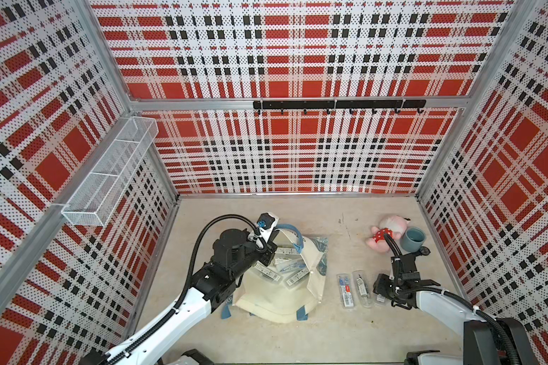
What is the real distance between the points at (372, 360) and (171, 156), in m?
1.075
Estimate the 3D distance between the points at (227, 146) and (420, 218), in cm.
89.5
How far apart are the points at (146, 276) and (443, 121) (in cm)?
129.6
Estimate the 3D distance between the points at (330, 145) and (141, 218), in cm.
81.6
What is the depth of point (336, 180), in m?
1.253
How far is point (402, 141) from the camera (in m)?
1.063
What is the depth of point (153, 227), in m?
1.105
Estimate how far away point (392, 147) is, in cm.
108.7
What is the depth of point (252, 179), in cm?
123.2
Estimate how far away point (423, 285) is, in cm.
64.4
